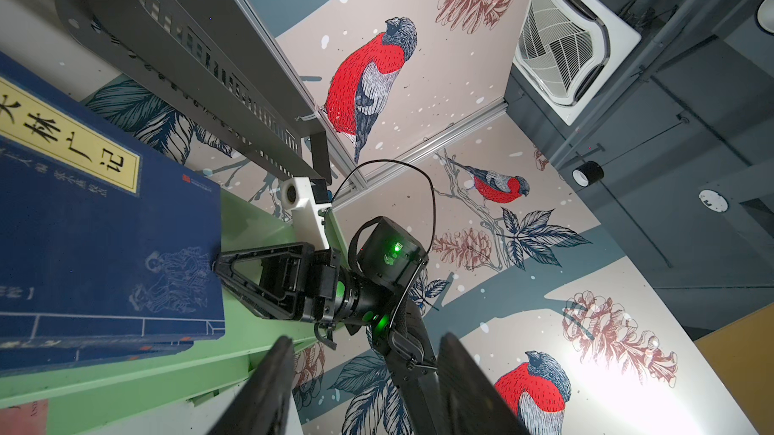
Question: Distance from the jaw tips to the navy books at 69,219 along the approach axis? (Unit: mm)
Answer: 63 mm

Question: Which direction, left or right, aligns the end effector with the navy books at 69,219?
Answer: Left

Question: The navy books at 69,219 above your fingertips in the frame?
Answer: Yes

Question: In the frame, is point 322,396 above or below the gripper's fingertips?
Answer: Below

